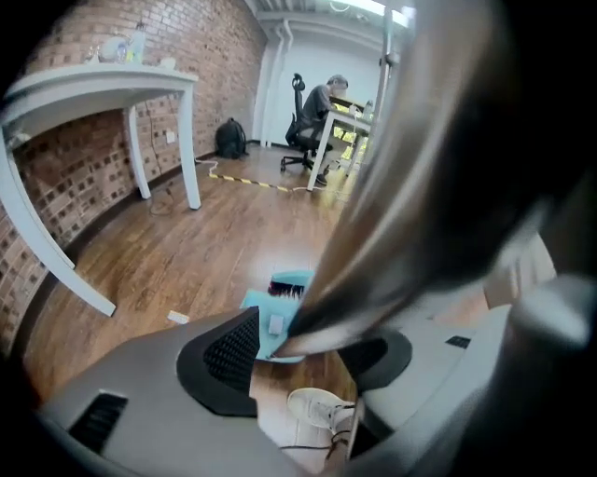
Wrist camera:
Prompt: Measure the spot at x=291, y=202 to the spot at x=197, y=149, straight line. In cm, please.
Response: 126.6

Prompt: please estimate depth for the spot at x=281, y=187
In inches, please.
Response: 49.8

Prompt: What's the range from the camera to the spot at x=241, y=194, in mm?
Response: 1032

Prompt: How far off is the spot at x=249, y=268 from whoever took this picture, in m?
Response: 0.593

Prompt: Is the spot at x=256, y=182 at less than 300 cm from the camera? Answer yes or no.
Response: Yes.

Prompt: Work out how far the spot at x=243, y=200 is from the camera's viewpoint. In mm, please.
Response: 972

